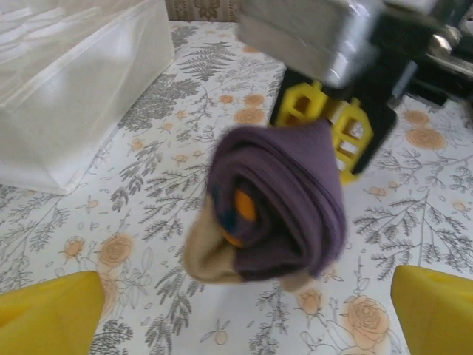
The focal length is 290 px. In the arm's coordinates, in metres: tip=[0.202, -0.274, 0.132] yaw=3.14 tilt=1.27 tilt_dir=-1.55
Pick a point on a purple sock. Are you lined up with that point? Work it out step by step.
Purple sock: at (277, 203)
Spot straight below the gripper: below the image
Gap right in the image ≈ 0.013 m
Gap up in the image ≈ 0.027 m
Image right, in the arm's axes = (cos(yaw), sin(yaw)) = (cos(3.14), sin(3.14)) = (-1.000, 0.002)
Image up, in the arm's axes = (-sin(yaw), cos(yaw)) = (-0.002, -1.000)
Move = gap right × image right + gap up × image up = 0.013 × (-1.000, 0.002) + 0.027 × (-0.002, -1.000) = (-0.013, -0.027) m
Target = tip + move = (0.202, -0.274) + (-0.013, -0.027) = (0.189, -0.301) m
Length of the move = √((-0.013)² + (-0.027)²) = 0.030 m
Lined up (within 0.02 m)? 0.030 ≥ 0.02, so no
